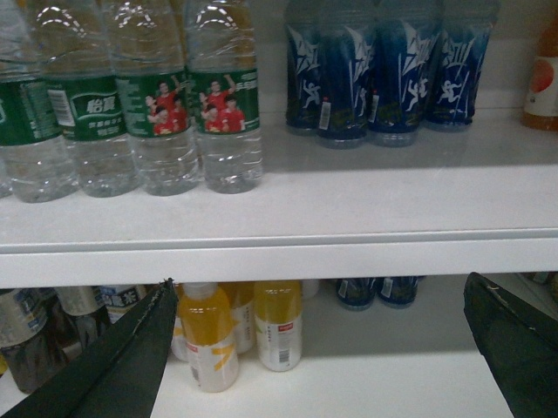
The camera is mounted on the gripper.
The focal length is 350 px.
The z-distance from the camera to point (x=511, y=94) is 56 cm.
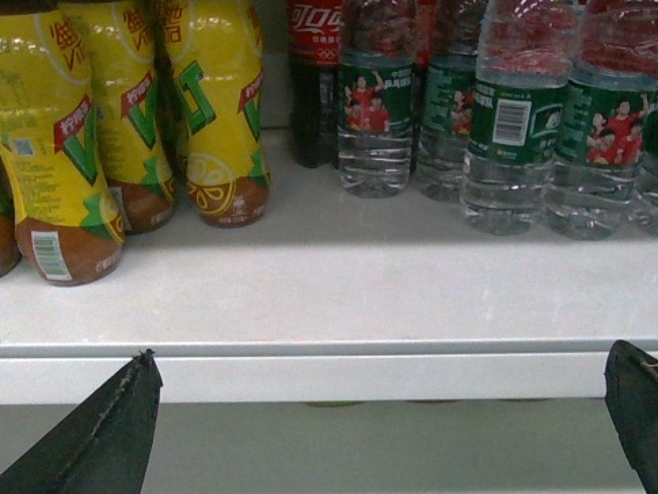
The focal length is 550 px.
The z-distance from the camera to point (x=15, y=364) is 32 cm.
